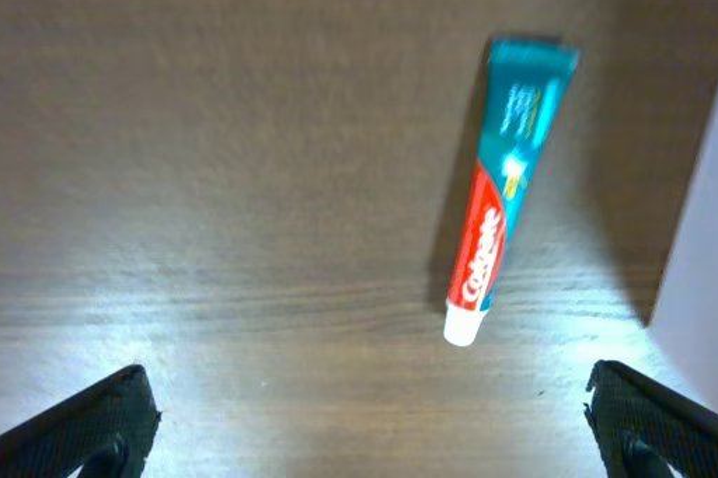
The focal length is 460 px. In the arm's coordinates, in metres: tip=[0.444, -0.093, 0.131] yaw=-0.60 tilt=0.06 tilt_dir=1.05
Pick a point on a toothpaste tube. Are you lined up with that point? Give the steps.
Toothpaste tube: pixel (530, 65)
Going straight down, the gripper lands at: (377, 189)
Gap right in the image ~ 0.063 m
Gap up in the image ~ 0.058 m
Image right, in the arm's axes = (cos(yaw), sin(yaw)) = (cos(-0.60), sin(-0.60)) = (0.825, -0.565)
Image up, in the arm's axes = (-sin(yaw), cos(yaw)) = (0.565, 0.825)
Move = gap right * image right + gap up * image up = 0.063 * (0.825, -0.565) + 0.058 * (0.565, 0.825) = (0.085, 0.012) m
New position = tip + move = (0.444, -0.093) + (0.085, 0.012) = (0.529, -0.081) m
Length of the move = sqrt(0.085**2 + 0.012**2) = 0.086 m
Lined up (within 0.02 m)? 0.086 >= 0.02, so no
